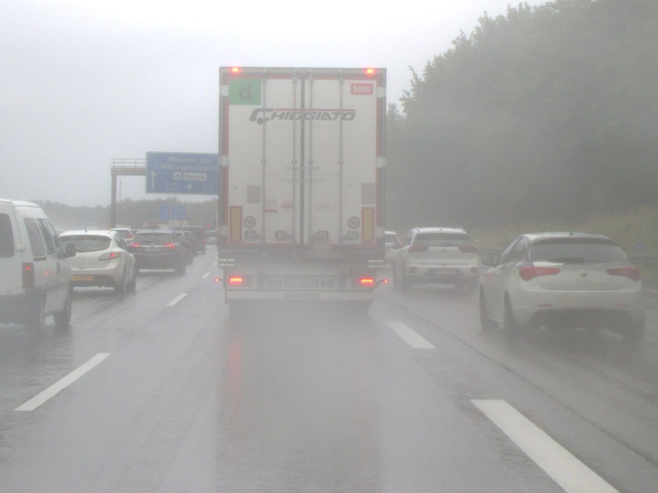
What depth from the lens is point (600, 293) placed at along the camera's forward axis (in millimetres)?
19955

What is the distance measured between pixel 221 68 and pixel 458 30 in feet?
12.0

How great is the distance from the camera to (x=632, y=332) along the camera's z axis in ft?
65.2

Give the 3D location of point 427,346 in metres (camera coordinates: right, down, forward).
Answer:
(1.25, 1.26, 20.66)

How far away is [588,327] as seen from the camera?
19.9 m

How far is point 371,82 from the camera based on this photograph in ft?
82.1

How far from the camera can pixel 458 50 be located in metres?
24.9

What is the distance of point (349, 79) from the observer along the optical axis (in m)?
25.0

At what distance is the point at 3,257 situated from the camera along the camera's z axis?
2121 centimetres

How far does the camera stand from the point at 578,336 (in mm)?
19993

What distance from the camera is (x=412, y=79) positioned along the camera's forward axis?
2498 centimetres

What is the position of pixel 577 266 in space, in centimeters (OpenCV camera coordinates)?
(305, 25, 2000)

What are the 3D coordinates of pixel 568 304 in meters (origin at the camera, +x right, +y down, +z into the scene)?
(2.94, 0.71, 19.98)

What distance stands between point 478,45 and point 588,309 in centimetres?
646

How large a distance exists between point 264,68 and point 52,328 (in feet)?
19.2
